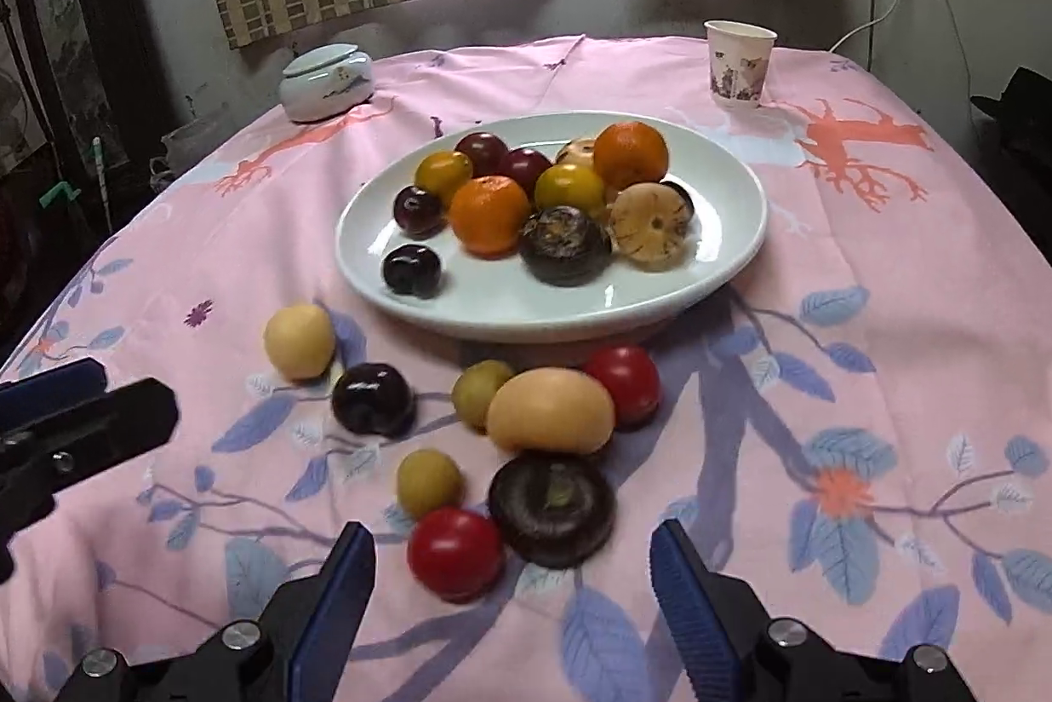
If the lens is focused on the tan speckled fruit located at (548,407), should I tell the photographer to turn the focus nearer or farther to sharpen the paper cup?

farther

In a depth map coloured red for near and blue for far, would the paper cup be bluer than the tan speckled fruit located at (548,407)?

yes

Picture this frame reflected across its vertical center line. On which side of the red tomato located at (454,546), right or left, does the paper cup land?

left

